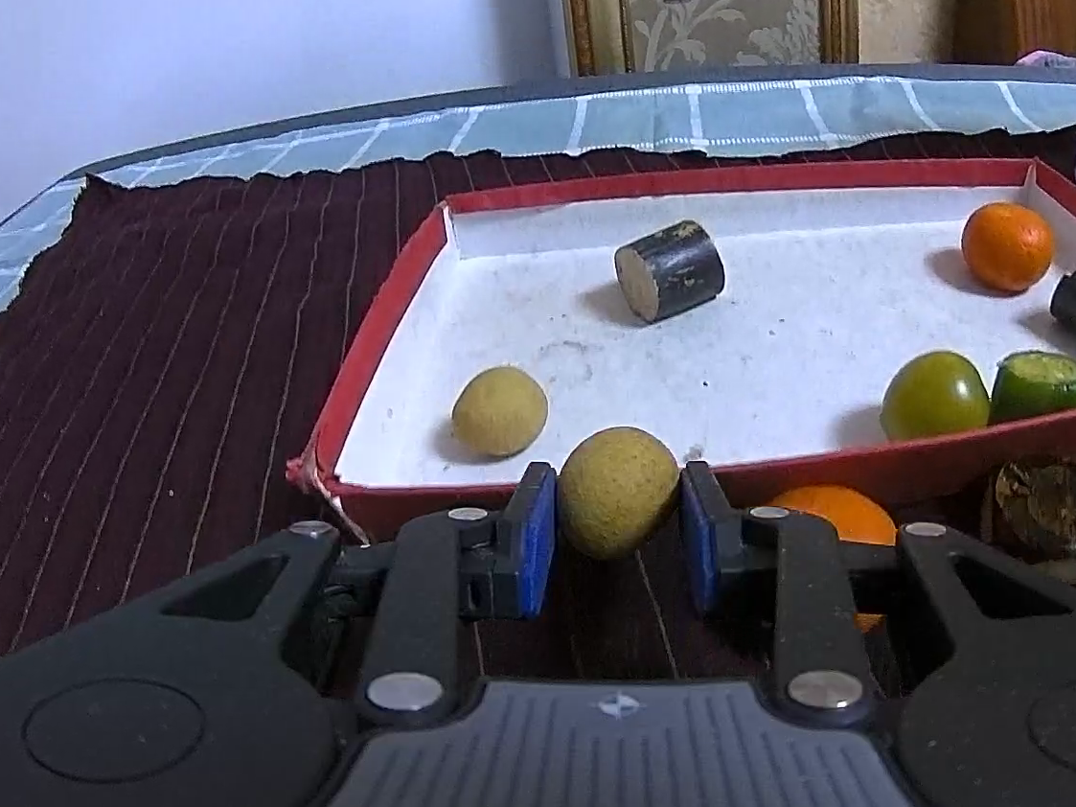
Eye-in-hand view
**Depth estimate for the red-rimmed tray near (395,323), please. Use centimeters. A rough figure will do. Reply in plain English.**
Relative to the camera, the red-rimmed tray near (395,323) sits at a depth of 27 centimeters.

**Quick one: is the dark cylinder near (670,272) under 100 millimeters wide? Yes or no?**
yes

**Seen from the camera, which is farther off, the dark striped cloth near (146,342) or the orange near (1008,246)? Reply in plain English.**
Of the two, the dark striped cloth near (146,342) and the orange near (1008,246), the farther is the dark striped cloth.

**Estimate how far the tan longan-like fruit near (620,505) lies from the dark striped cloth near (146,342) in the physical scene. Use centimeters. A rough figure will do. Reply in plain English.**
Measured in 3D, the distance from the dark striped cloth near (146,342) to the tan longan-like fruit near (620,505) is 31 centimeters.

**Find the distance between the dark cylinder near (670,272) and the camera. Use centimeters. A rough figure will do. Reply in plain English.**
The estimated depth of the dark cylinder near (670,272) from the camera is 28 centimeters.

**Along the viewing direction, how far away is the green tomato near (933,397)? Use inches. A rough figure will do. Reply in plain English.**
The camera sees the green tomato near (933,397) at a depth of 8 inches.

